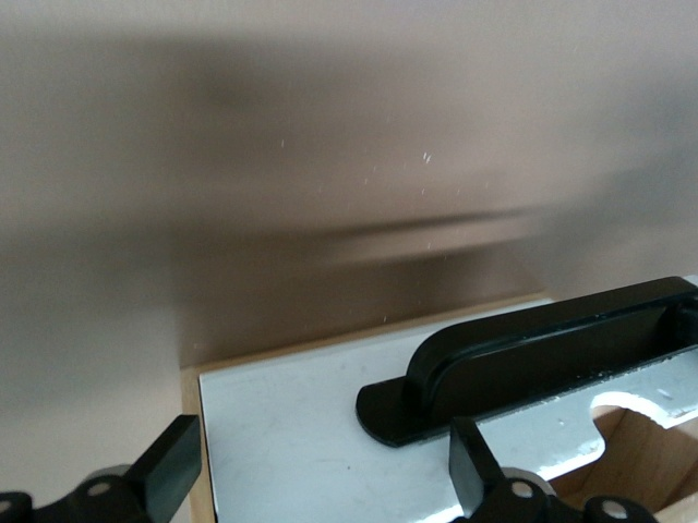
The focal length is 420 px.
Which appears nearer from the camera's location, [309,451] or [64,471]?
[309,451]

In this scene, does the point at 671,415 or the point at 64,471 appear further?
the point at 64,471

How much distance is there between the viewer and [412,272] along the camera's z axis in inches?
13.60

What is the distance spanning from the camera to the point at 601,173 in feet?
1.224

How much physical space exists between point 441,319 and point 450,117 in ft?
0.575

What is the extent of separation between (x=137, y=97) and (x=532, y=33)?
24.4 cm

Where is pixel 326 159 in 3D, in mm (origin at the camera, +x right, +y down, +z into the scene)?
(-16, -67, 264)

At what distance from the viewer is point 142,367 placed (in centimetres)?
29.0

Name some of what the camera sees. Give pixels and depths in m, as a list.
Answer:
- black handle (545,350): 0.257 m

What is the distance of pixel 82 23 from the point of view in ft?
0.608

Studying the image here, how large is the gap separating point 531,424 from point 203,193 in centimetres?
23.1

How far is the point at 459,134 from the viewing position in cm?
29.3

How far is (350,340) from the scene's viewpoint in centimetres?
34.3

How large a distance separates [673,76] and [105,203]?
1.419 feet

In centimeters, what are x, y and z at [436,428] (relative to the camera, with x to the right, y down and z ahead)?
(4.6, 8.9, 23.1)

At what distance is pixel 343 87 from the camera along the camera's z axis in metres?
0.245

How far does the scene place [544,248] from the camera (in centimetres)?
39.6

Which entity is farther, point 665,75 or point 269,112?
point 665,75
